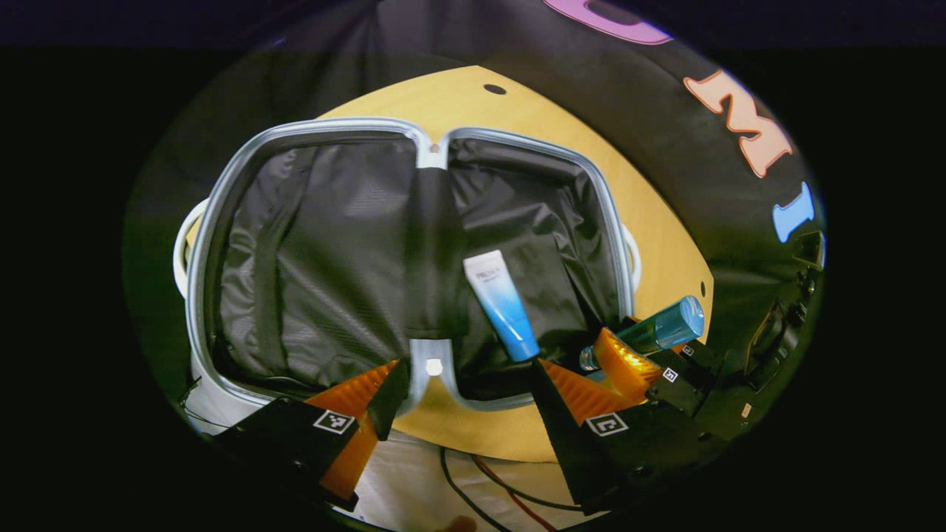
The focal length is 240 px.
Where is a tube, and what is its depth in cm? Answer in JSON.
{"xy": [484, 267], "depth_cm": 23.9}
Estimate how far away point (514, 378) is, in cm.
21.1
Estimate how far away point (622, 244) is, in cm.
25.4
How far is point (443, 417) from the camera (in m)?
0.213
